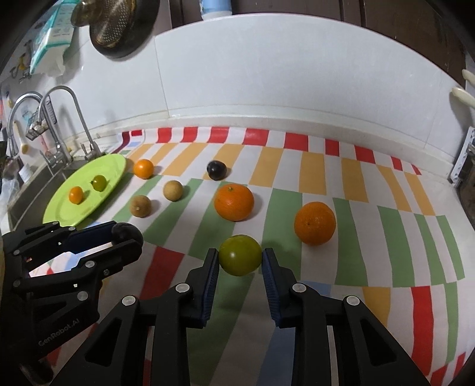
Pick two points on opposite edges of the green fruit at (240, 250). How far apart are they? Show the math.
Physical size ~ 2.9 cm
Opposite edges: (240, 234), (240, 276)
Size in pixels = 276 - 234 = 42 px
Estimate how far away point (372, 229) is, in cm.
17.1
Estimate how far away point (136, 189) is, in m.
0.25
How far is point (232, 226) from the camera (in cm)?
19.3
